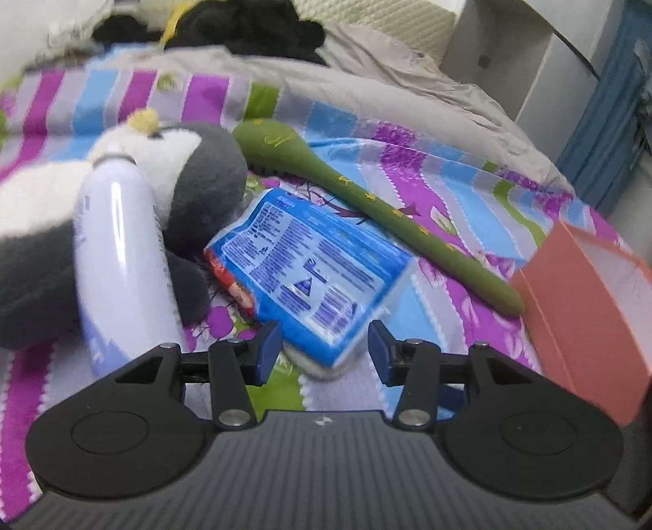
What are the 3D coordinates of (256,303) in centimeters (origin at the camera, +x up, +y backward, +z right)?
(-3.5, -22.3, -5.1)

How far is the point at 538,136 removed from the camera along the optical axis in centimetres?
162.7

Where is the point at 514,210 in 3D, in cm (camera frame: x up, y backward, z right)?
(8.9, -50.9, 37.0)

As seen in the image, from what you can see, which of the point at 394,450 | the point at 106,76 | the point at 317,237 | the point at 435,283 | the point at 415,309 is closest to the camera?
the point at 394,450

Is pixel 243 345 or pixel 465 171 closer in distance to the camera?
pixel 243 345

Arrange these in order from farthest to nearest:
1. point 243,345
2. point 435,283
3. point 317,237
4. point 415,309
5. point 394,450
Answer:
point 435,283, point 415,309, point 317,237, point 243,345, point 394,450

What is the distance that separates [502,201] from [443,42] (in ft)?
5.281

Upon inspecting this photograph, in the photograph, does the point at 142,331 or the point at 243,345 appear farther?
the point at 142,331

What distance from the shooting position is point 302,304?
21.9 cm

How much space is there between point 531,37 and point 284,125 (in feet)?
6.553

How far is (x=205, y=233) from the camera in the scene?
0.231 m

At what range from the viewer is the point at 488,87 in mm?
1679

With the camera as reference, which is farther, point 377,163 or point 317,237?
point 377,163

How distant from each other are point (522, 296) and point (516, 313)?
0.033 meters

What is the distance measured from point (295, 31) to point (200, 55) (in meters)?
0.413

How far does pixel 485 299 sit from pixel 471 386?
278 mm

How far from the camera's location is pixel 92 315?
0.391 feet

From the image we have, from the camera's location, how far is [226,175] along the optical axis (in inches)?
9.20

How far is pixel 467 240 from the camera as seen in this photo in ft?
1.294

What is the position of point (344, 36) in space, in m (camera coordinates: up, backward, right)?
(0.687, -0.769, 0.061)

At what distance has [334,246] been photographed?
0.225 metres

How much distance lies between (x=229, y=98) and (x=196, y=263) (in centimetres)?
30.2

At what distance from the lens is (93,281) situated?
124 mm
